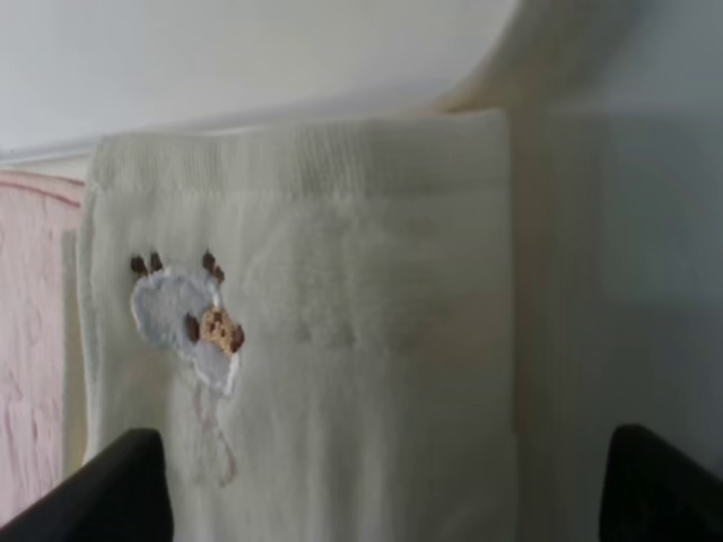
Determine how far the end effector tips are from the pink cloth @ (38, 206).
~11.0 in
